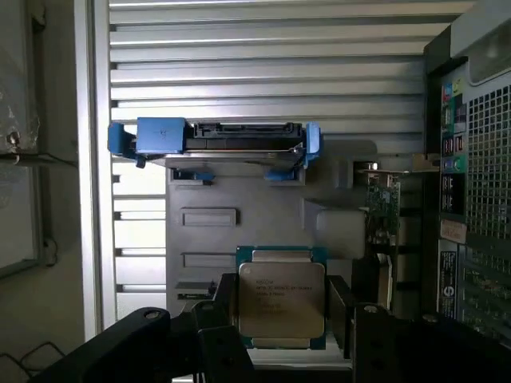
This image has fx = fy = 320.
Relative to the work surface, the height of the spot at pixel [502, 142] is 3.7 in.
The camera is 13.0 in above the work surface.
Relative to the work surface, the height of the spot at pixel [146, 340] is 9.6 in.
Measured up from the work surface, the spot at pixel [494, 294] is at 2.8 in.
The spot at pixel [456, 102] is 1.6 in above the work surface.
